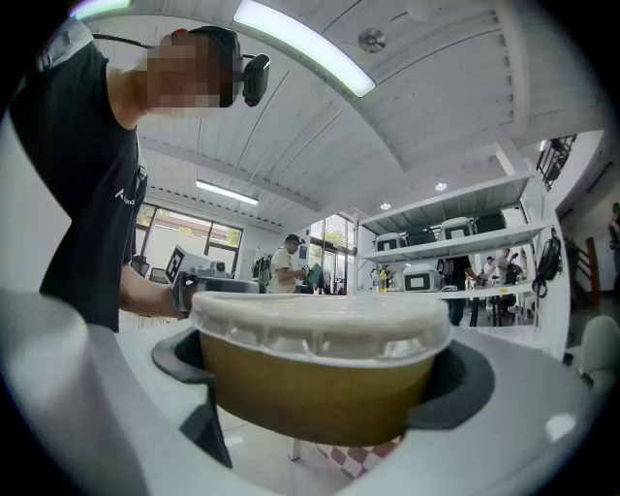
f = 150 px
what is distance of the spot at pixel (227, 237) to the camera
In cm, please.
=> 382.7 cm
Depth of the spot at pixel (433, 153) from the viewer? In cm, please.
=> 147.9 cm
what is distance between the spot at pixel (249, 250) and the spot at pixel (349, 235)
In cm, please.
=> 386.8 cm
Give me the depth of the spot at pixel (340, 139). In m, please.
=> 1.627 m
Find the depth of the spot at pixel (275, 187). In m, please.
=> 2.631 m
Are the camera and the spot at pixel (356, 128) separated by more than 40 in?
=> yes
